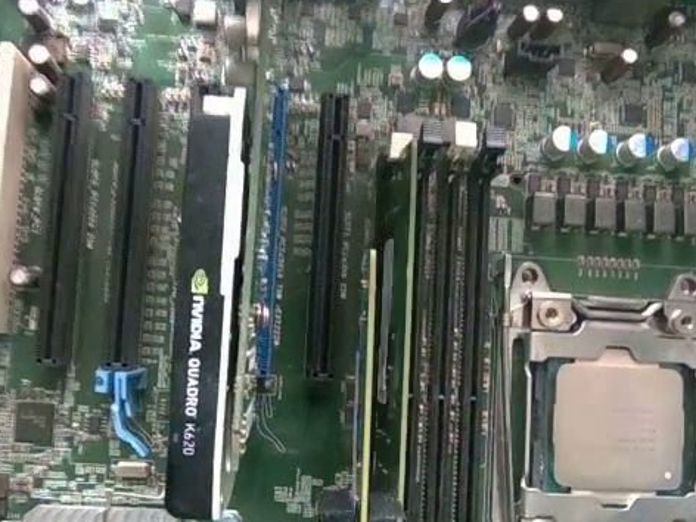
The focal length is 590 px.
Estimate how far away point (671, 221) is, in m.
0.19
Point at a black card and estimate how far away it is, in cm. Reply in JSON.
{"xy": [207, 303], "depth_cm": 11.6}
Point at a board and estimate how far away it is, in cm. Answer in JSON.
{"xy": [295, 21], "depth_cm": 19.3}
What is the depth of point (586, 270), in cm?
19.5
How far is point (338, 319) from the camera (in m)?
0.19
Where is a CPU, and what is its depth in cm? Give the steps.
Location: (617, 423)
Endpoints: (617, 350), (617, 490)
Apparent size = 490 - 350 = 140 px
Real size ≈ 4.4 cm
Distance from the camera = focal length · real size / apparent size = 590 · 4.4 / 140 = 18.5 cm
